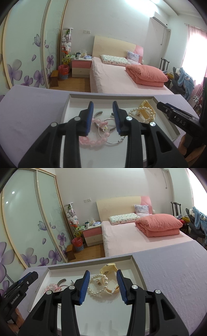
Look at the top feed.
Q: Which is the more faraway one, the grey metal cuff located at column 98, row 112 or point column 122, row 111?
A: grey metal cuff located at column 98, row 112
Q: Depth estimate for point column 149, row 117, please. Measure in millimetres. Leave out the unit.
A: 201
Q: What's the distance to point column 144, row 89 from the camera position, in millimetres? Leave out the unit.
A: 1030
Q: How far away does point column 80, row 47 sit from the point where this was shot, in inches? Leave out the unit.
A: 72.3
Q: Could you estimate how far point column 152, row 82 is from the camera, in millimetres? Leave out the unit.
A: 1118
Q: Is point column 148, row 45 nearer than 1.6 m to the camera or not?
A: No.
